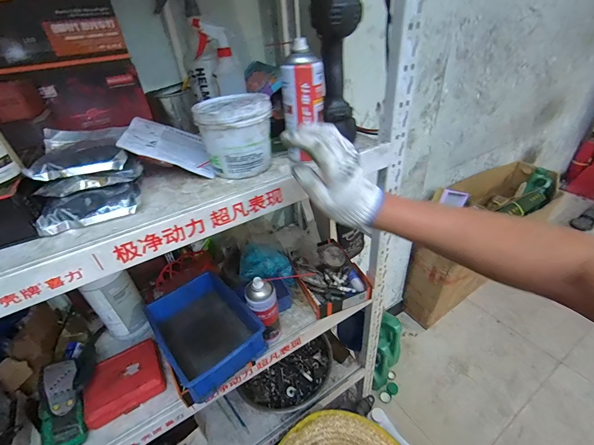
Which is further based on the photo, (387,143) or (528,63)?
(528,63)

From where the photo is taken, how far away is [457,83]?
130.4 centimetres

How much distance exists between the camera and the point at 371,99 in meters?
0.893

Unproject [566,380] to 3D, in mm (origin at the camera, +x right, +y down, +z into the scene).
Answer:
(1289, 755, 1404)

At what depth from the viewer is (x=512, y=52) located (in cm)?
140.5

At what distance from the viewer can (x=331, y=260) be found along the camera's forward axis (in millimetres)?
851

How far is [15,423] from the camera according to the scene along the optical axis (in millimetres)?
545

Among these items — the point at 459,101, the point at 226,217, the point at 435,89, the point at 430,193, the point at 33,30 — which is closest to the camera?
the point at 226,217

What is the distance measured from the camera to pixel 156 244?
407 millimetres

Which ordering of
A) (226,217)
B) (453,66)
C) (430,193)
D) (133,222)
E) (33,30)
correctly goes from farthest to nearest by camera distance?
1. (430,193)
2. (453,66)
3. (33,30)
4. (226,217)
5. (133,222)

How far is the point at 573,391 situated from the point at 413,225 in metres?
1.686

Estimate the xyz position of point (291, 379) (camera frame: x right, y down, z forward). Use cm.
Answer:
(-1.9, 53.5, 99.9)

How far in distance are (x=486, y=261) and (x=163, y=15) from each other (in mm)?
769

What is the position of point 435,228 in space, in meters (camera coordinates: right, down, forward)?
(0.178, 0.008, 0.377)

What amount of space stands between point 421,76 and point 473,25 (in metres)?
0.440

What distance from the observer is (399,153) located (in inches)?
23.52

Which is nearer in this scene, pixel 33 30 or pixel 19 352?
pixel 33 30

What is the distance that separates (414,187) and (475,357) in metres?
0.996

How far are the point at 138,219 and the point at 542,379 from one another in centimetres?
188.6

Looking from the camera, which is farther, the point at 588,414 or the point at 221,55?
the point at 588,414

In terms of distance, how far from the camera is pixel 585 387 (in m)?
1.374

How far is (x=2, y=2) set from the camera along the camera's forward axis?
0.480m

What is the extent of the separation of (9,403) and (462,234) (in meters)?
0.831
